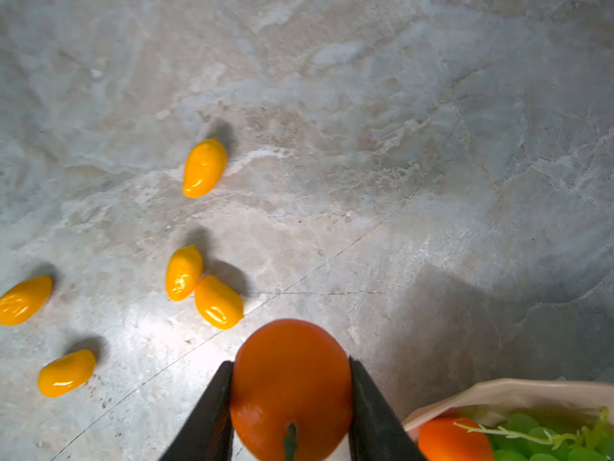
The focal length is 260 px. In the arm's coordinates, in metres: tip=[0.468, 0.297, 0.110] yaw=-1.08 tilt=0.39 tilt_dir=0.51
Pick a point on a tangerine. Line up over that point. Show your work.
Tangerine: pixel (291, 379)
Spot straight below the gripper: (287, 375)
Gap right in the picture ~ 0.002 m
Gap up in the picture ~ 0.010 m
Picture right, in the arm's axes = (cos(yaw), sin(yaw)) = (cos(-1.08), sin(-1.08)) = (0.471, -0.882)
Picture up, in the arm's axes = (-sin(yaw), cos(yaw)) = (0.882, 0.471)
Move = gap right * picture right + gap up * picture up = 0.002 * (0.471, -0.882) + 0.010 * (0.882, 0.471) = (0.010, 0.003) m
Goal = tip + move = (0.468, 0.297) + (0.010, 0.003) = (0.478, 0.300) m
Length of the move = sqrt(0.010**2 + 0.003**2) = 0.010 m
Lined up already (within 0.02 m)? 0.010 < 0.02, so yes
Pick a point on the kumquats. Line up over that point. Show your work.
Kumquats: pixel (203, 168)
Spot straight below the gripper: (287, 375)
Gap right in the picture ~ -0.054 m
Gap up in the picture ~ 0.081 m
Picture right, in the arm's axes = (cos(yaw), sin(yaw)) = (cos(-1.08), sin(-1.08)) = (0.471, -0.882)
Picture up, in the arm's axes = (-sin(yaw), cos(yaw)) = (0.882, 0.471)
Move = gap right * picture right + gap up * picture up = -0.054 * (0.471, -0.882) + 0.081 * (0.882, 0.471) = (0.046, 0.086) m
Goal = tip + move = (0.468, 0.297) + (0.046, 0.086) = (0.514, 0.383) m
Length of the move = sqrt(0.046**2 + 0.086**2) = 0.098 m
Lined up already (within 0.02 m)? 0.098 >= 0.02, so no
